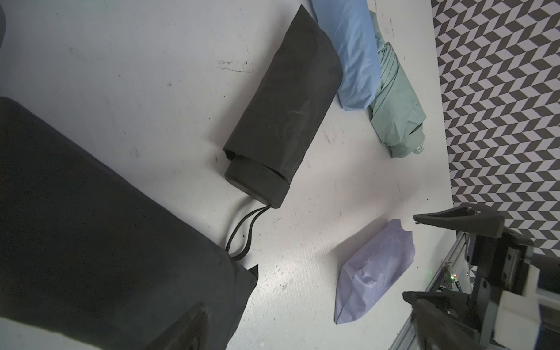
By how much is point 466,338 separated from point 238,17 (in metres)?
0.261

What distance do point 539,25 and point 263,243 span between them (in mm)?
741

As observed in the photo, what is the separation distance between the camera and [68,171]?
4.81 inches

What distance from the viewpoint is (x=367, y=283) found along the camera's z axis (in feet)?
0.730

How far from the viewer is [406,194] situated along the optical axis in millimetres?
380

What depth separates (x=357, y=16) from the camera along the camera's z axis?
0.234 meters

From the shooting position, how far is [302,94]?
0.627 ft

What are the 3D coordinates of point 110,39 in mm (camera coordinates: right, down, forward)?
(-110, -82, 153)

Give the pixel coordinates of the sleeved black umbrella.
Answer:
[282,98]

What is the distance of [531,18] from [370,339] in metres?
0.728

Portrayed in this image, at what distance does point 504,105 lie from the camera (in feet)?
1.609

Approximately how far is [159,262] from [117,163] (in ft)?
0.222

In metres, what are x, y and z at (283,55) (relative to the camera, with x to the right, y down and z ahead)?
(0.005, -0.104, 0.201)

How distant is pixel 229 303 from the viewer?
0.477 feet

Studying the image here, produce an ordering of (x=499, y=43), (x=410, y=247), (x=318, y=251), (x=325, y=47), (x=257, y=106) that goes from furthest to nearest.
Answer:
(x=499, y=43)
(x=410, y=247)
(x=318, y=251)
(x=325, y=47)
(x=257, y=106)

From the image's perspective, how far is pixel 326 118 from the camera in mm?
269

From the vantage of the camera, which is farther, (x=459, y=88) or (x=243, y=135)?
(x=459, y=88)

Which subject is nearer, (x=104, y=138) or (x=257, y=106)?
(x=104, y=138)
